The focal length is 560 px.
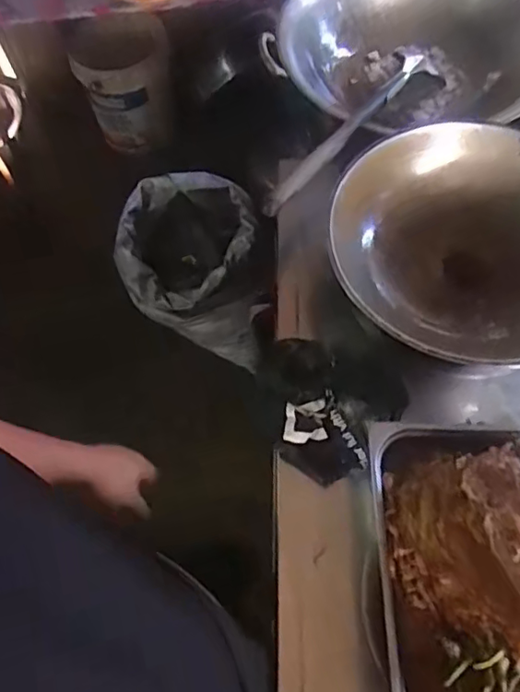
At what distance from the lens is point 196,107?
5.593 feet

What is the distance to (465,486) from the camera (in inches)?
21.67

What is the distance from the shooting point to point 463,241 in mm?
798

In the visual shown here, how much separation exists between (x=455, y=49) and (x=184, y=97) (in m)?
0.885

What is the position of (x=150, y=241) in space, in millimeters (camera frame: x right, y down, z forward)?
(-291, -278, 1445)

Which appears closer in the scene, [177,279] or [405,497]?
[405,497]

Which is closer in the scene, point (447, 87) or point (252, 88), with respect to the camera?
point (447, 87)

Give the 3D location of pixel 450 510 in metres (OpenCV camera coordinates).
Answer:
(0.180, 0.155, 0.572)

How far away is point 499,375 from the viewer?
0.754 meters

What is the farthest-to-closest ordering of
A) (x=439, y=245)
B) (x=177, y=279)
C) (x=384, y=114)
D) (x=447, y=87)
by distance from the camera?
1. (x=177, y=279)
2. (x=447, y=87)
3. (x=384, y=114)
4. (x=439, y=245)

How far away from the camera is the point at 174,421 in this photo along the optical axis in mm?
1666

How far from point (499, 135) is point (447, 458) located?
1.465 ft

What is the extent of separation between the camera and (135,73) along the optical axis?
1.611 m

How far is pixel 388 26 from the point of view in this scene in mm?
1074

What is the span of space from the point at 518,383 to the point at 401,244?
0.801 feet

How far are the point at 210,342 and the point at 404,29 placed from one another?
0.934 meters

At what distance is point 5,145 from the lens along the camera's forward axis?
1.722 m

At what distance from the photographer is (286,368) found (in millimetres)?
761

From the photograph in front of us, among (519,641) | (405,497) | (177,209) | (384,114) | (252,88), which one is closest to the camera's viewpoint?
(519,641)

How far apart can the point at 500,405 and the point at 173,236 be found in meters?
0.930

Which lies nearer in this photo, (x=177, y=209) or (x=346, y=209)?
(x=346, y=209)

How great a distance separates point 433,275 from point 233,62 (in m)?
1.101

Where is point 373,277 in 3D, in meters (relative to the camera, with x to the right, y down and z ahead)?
(0.138, -0.088, 0.711)
